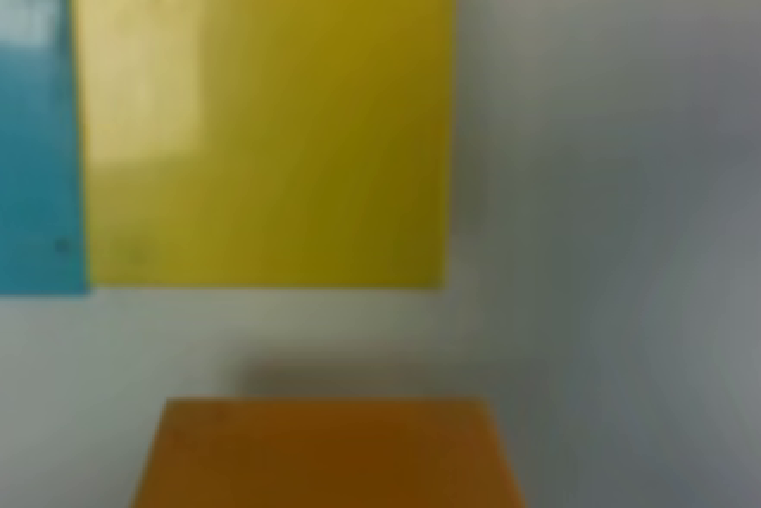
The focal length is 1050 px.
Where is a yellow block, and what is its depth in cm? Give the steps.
Position in the image: (266, 42)
Edges: (80, 95), (449, 95)
Size in pixels = 449 − 80 = 369 px
Real size ≈ 4.2 cm
Distance from the camera = focal length × real size ÷ size in pixels = 1050 × 4.2 ÷ 369 = 12.0 cm
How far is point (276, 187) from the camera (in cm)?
12.4
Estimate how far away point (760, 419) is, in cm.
16.6
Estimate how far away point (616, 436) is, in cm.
16.6
